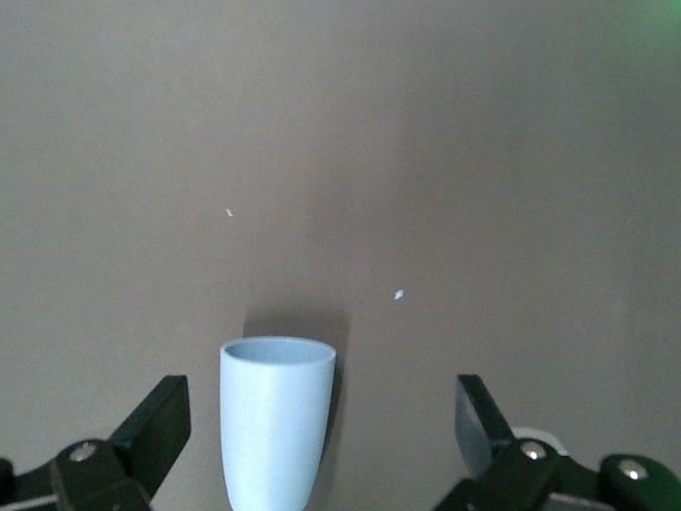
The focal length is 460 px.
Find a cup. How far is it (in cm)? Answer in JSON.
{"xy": [272, 418], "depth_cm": 27.5}
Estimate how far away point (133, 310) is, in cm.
34.0
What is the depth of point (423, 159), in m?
0.38
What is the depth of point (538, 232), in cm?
38.9
